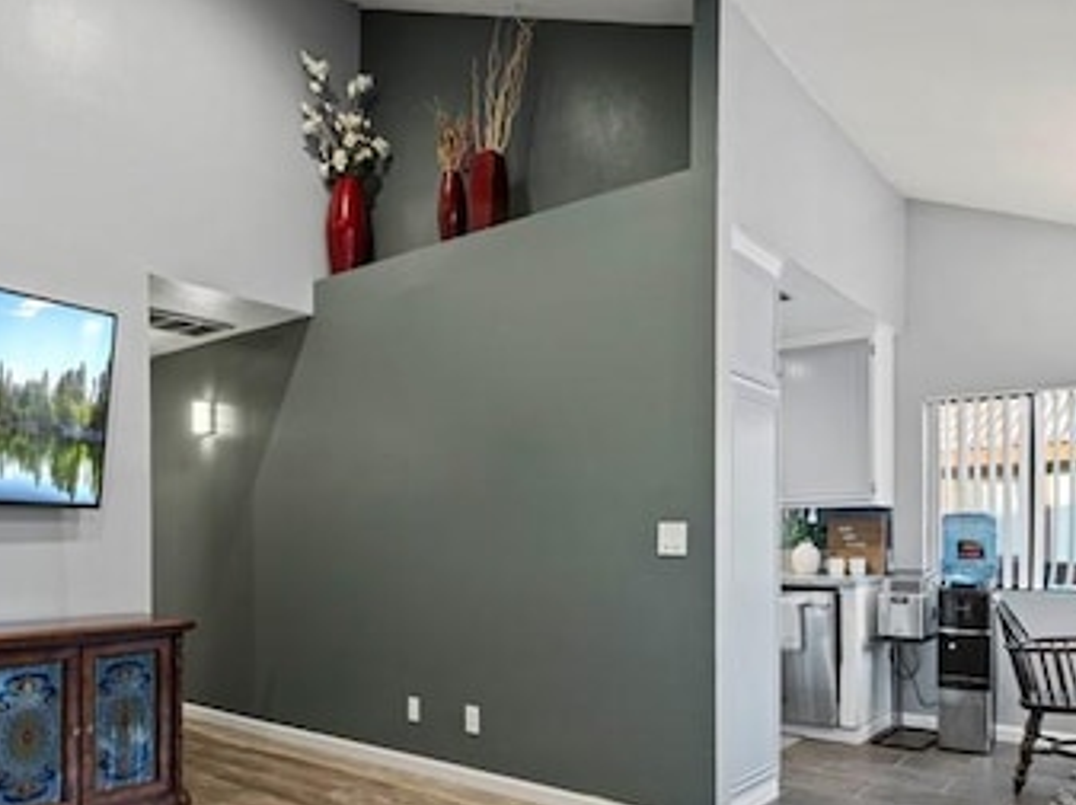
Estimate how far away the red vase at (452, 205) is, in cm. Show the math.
Edge pixels: (452, 170), (452, 239)
Real span ≈ 36.9 cm
Span in the image = 239 - 170 = 69 px
Focal length ≈ 870 px
Depth = focal length * real span / span in the image = 870 * 36.9 / 69 = 465.3 cm
